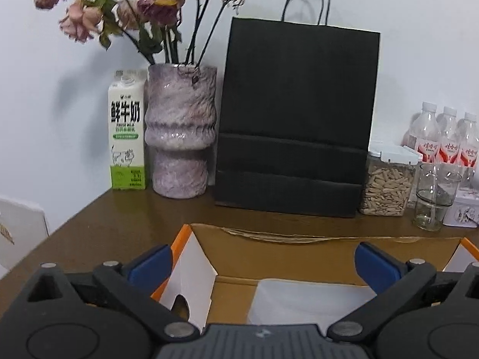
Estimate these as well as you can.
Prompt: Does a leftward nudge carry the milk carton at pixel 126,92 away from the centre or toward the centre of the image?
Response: Away from the centre.

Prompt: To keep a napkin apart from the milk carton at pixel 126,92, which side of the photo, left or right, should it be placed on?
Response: Right.

